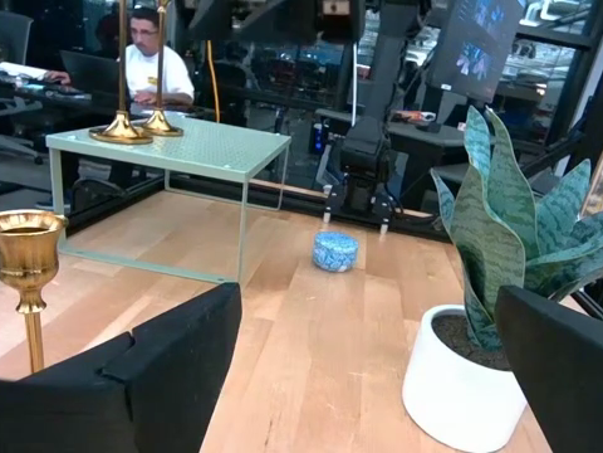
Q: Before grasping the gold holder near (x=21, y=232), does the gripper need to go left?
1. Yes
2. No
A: 1. Yes
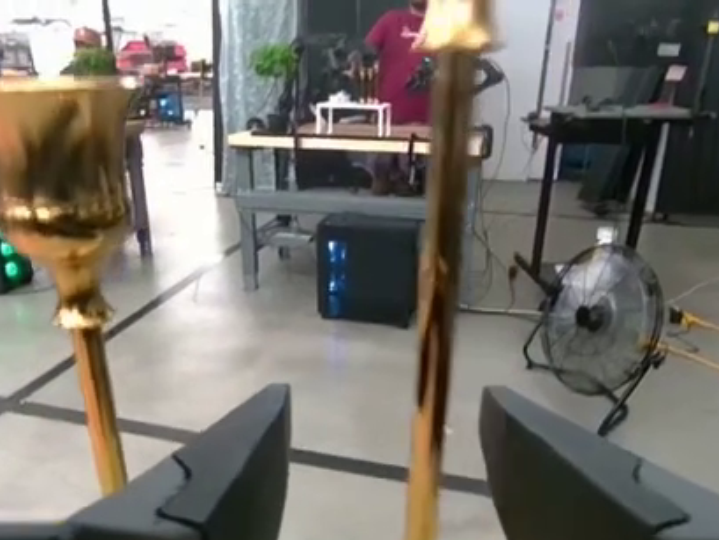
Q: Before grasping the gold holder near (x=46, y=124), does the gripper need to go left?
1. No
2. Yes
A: 2. Yes
